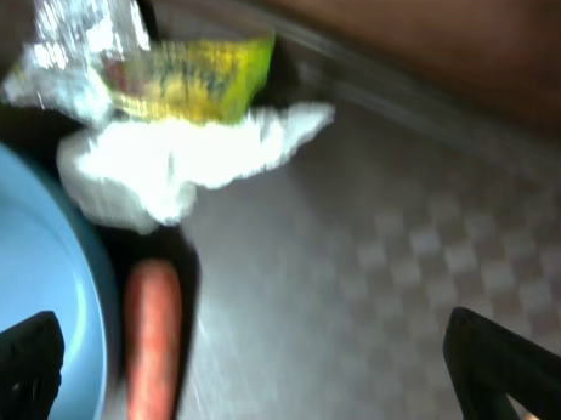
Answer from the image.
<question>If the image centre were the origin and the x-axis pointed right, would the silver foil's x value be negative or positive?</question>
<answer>negative</answer>
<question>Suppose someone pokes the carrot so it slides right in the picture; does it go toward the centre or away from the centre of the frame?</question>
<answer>toward the centre</answer>
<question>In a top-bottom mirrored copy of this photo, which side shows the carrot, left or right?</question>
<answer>left</answer>
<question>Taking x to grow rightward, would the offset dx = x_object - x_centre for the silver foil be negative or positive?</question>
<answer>negative</answer>
